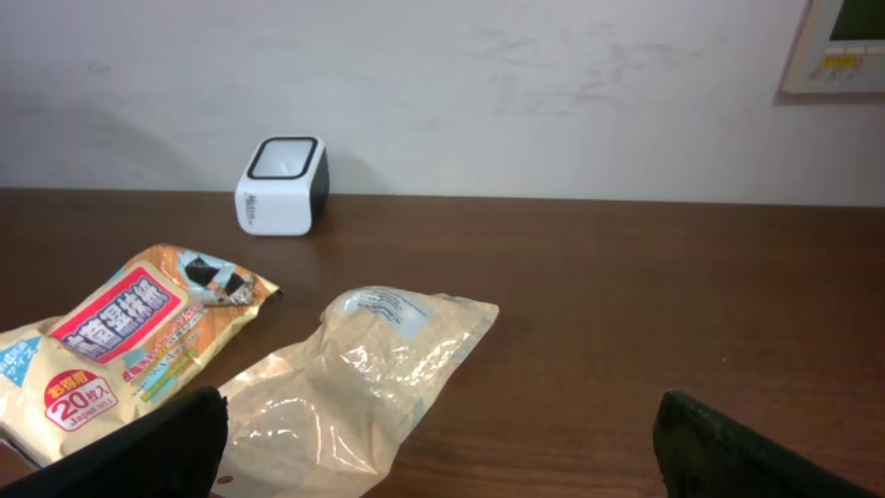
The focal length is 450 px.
Which way must you shift to be aligned with the white packet at (329, 401): left or right?
Left.
Does the yellow snack bag at (100, 361) appear on the left or right relative to the tool tip?
Left.
How far forward must the end effector still travel before its fingertips draw even with the yellow snack bag at (100, 361), in inches? A rough figure will do.
Approximately 7 inches.
Can you tell how far the white packet at (329, 401) is from the camera, in inches? A rough figure will do.
Approximately 11 inches.
